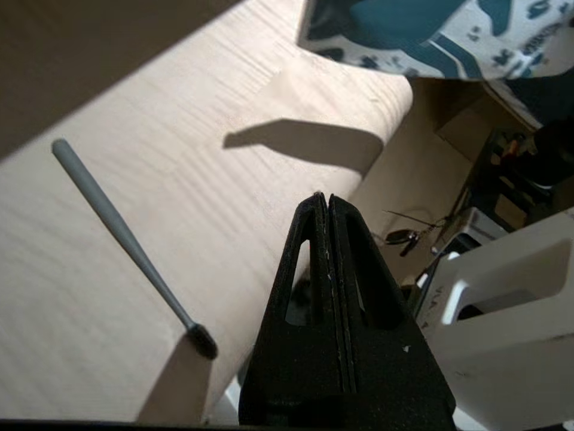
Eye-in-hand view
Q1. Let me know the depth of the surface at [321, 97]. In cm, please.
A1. 38.1

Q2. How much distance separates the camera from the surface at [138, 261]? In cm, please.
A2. 25.8

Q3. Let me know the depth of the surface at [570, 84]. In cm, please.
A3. 121.3

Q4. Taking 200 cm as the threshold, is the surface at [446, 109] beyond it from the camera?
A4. no

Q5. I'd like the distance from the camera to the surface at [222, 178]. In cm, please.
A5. 30.5

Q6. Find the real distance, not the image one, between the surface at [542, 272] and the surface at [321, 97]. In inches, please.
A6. 10.6

